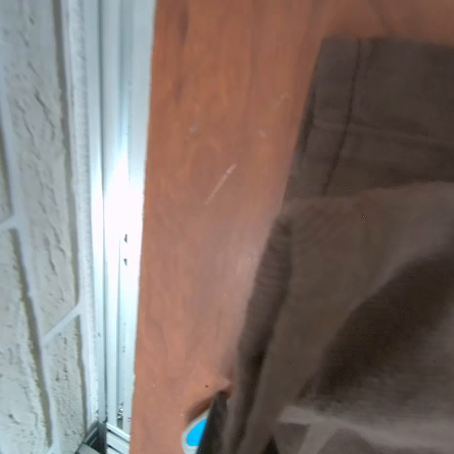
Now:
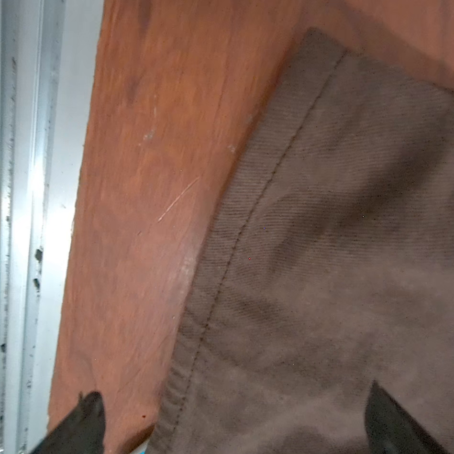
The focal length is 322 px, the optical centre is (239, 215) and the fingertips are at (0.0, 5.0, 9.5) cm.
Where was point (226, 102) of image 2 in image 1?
[254, 91]
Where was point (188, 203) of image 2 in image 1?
[229, 187]
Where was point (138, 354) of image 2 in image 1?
[198, 326]
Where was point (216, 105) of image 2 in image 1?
[245, 95]
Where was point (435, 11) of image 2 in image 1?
out of view
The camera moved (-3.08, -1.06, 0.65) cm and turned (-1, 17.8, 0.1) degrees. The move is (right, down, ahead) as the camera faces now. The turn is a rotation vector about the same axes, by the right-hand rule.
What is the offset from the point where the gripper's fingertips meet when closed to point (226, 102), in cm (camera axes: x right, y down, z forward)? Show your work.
In image 1: (254, 91)
Lens distortion: small
Corrected for the turn = (254, 91) rotated by (1, -17.8, -0.1) degrees = (151, 80)
Parallax in x = 151 - 226 = -75 px
Pixels from centre = 151 - 239 = -88 px
Depth = (focal length × move right - pixels from centre × move ahead) / parallax = (322 × (-3.08) - (-88) × 0.65) / (-75) = (-991.76 - (-57.2)) / (-75) = -934.56 / (-75) = 12.5 cm
Right of the camera ≈ -0.5 cm
Down from the camera ≈ -4.1 cm
Offset = (right, down, depth) - fingertips = (-0.5, -4.1, 12.5) - (0.0, 5.0, 9.5) = (-0.5, -9.1, 3.0) cm
Would the fingertips close on that exact spot? no
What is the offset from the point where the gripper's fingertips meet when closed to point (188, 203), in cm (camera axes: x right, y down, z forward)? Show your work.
In image 1: (229, 187)
Lens distortion: small
Corrected for the turn = (229, 187) rotated by (1, -17.8, -0.1) degrees = (124, 180)
Parallax in x = 124 - 188 = -64 px
Pixels from centre = 124 - 239 = -115 px
Depth = (focal length × move right - pixels from centre × move ahead) / parallax = (322 × (-3.08) - (-115) × 0.65) / (-64) = (-991.76 - (-74.75)) / (-64) = -917.01 / (-64) = 14.3 cm
Right of the camera = (x - centre x) × depth / focal length = (188 - 239) × 14.3 / 322 = -2.3 cm
Down from the camera = (y - centre y) × depth / focal length = (203 - 215) × 14.3 / 322 = -0.5 cm
Offset = (right, down, depth) - fingertips = (-2.3, -0.5, 14.3) - (0.0, 5.0, 9.5) = (-2.3, -5.5, 4.8) cm
Would the fingertips close on that exact spot? no
